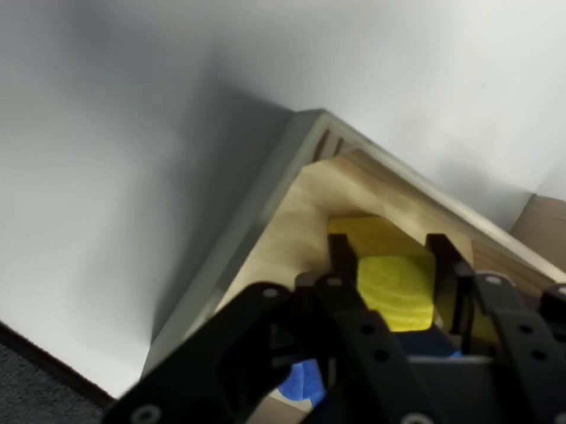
In the real scene, the spot at [355, 143] and the spot at [377, 181] are separated by 3 inches, point to point.
Measured from the camera, the closer of the spot at [312, 79] and the spot at [454, 284] is the spot at [454, 284].
By my estimate, the spot at [510, 68] is 8 inches from the camera.
The estimated depth of the spot at [81, 113] from the camera is 7 inches.
